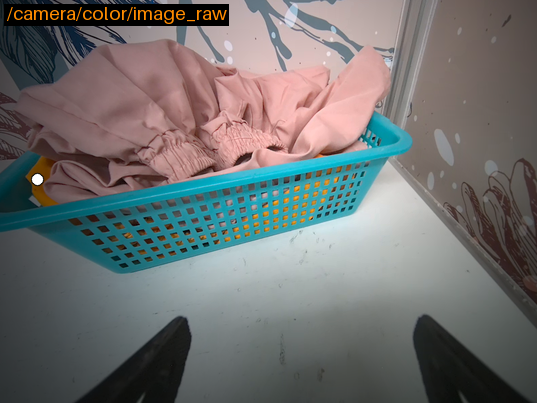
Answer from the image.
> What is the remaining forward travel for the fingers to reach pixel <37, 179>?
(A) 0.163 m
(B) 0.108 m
B
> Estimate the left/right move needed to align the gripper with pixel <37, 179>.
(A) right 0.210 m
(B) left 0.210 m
B
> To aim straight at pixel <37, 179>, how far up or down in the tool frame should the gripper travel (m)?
Up 0.017 m
